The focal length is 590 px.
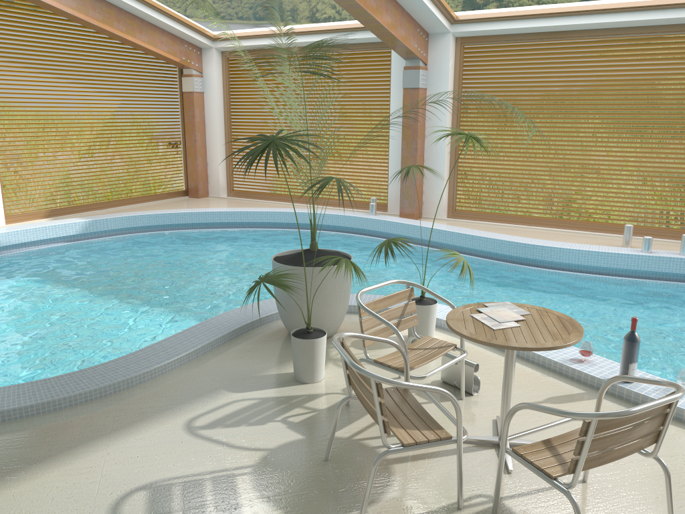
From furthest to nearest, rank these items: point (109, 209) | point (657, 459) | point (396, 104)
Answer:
point (109, 209)
point (396, 104)
point (657, 459)

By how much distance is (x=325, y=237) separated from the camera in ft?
32.8

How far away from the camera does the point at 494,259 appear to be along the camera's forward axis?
857 cm

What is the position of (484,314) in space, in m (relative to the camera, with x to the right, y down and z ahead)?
(0.78, 0.32, 3.24)

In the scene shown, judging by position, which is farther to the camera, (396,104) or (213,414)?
(396,104)

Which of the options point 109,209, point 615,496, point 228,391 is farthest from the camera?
point 109,209

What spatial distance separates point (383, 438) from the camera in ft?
8.55

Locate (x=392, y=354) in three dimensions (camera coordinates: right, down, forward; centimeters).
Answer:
(31, 60, 363)

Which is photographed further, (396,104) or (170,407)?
(396,104)

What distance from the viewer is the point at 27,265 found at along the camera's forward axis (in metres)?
8.11

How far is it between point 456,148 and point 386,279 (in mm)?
3624

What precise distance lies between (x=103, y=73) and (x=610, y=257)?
9.37m

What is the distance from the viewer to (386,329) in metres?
3.73

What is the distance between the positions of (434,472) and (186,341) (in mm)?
2291

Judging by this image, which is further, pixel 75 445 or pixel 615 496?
pixel 75 445

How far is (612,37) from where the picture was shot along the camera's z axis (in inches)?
339

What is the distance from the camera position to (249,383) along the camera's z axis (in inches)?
159

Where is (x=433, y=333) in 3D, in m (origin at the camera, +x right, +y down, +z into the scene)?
(0.74, 0.62, 4.78)

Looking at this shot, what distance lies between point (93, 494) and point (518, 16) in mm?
8576

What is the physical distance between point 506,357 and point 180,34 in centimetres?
1036

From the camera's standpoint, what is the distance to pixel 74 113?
53.1 feet

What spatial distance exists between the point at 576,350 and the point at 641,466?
4.54 ft

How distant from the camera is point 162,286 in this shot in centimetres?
716
